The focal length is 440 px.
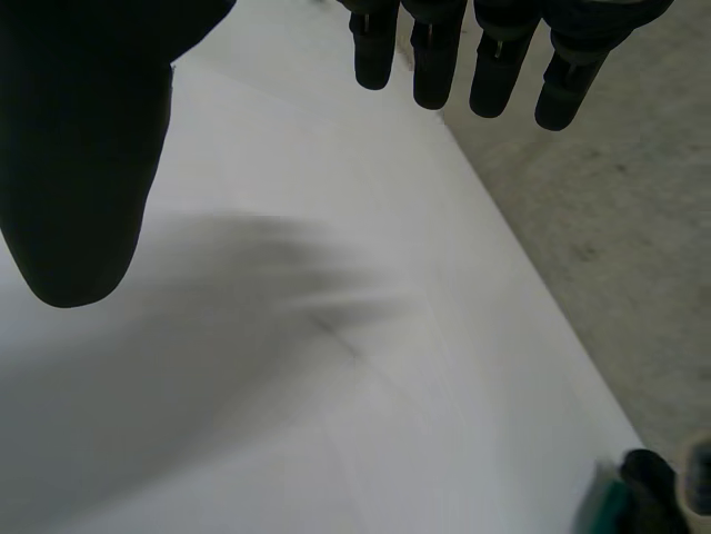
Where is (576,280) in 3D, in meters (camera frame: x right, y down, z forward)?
(0.323, 0.025, 0.627)

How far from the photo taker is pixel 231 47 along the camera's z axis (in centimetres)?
32.7

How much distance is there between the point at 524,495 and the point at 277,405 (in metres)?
0.199

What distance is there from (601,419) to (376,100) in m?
0.450

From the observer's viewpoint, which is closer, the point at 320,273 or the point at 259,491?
the point at 259,491

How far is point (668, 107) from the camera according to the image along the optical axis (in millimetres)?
560

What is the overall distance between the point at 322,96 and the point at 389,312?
8.83 inches

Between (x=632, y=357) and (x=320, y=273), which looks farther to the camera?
(x=632, y=357)

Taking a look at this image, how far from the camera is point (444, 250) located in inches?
16.27

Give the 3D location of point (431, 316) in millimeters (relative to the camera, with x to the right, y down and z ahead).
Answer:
(59, 39, 326)

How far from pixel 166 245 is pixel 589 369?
1.876 ft

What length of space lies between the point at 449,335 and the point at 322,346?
0.137m

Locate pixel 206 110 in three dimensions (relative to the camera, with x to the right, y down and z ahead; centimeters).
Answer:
(-8.7, -9.2, 26.2)

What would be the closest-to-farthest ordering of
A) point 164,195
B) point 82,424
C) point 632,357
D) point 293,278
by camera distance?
point 82,424 → point 164,195 → point 293,278 → point 632,357

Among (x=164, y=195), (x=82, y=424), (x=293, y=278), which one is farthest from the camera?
(x=293, y=278)

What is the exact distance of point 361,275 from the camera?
11.28 inches

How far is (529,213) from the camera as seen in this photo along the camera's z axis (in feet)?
2.183

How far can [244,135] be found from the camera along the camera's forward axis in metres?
0.277

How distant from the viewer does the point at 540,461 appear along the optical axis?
1.073 feet

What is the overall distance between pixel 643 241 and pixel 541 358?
0.853ft

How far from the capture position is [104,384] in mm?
141

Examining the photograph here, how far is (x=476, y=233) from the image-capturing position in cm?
52.0

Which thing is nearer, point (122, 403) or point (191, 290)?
point (122, 403)
